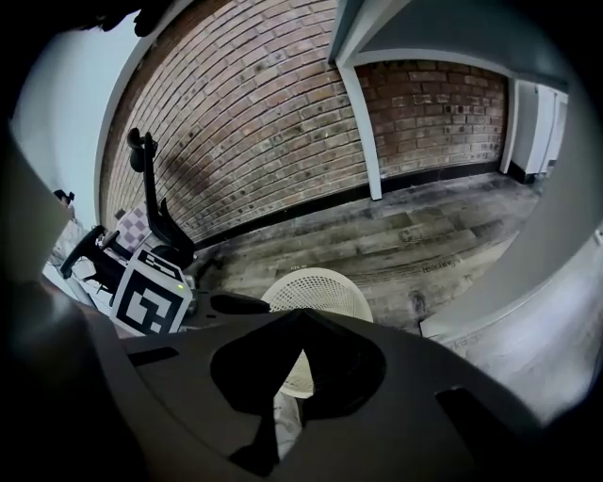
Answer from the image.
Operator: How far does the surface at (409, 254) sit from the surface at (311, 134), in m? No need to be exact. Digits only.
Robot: 0.70
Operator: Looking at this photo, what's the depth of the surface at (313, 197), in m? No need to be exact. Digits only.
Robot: 0.86
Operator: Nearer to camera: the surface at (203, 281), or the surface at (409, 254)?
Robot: surface at (409, 254)
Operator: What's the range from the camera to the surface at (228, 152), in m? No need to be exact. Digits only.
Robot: 0.67
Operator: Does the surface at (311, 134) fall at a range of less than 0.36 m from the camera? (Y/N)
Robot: N
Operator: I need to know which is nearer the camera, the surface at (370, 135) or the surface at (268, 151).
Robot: surface at (370, 135)
